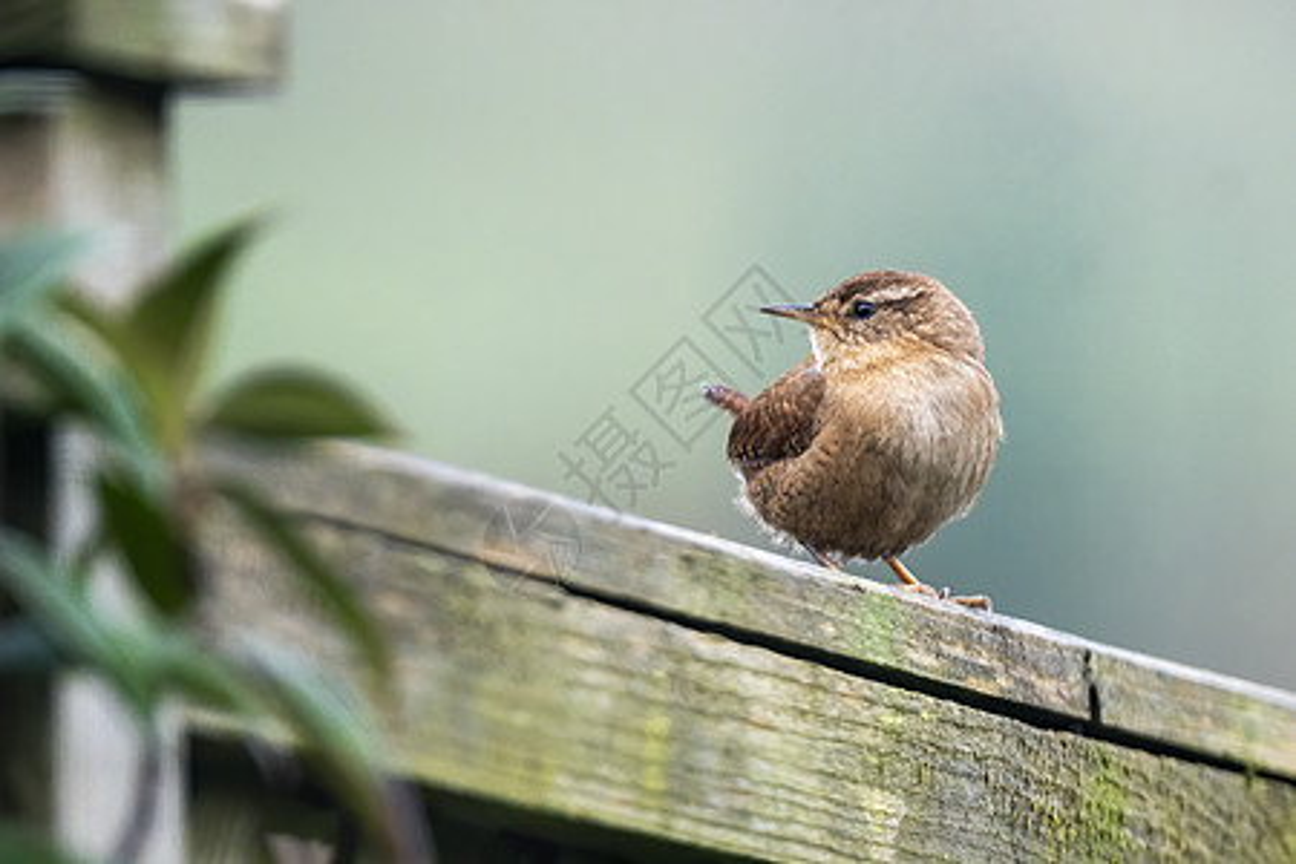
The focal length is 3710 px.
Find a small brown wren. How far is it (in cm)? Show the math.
Pixel: (871, 424)
Endpoints: (816, 560), (931, 280)
Span in pixels = √((931 − 816)² + (560 − 280)²) = 303 px
Real span ≈ 7.2 cm
Distance = focal length × real span ÷ span in pixels = 3710 × 7.2 ÷ 303 = 88.2 cm
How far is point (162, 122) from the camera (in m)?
0.460
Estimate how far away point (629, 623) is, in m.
0.513
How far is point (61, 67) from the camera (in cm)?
45.5
